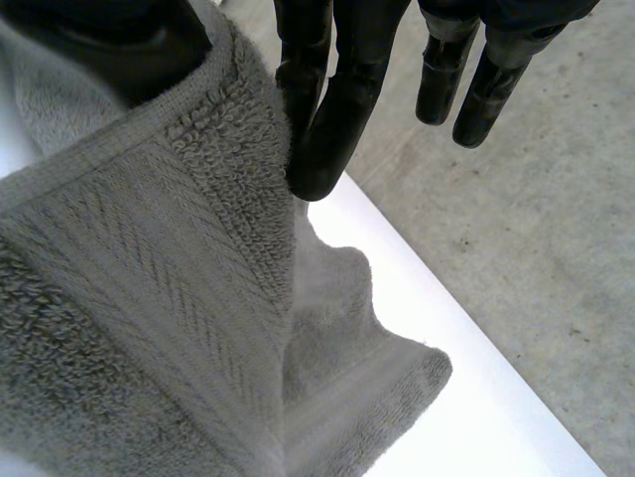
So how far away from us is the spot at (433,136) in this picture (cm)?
About 68.1 cm.
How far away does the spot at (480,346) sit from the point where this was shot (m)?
About 0.596 m.
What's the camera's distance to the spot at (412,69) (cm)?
About 69.7 cm.
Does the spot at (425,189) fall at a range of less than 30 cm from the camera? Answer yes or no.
No.
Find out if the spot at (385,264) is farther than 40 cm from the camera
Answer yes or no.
Yes.
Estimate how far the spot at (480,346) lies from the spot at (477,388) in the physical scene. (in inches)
About 4.4 in.
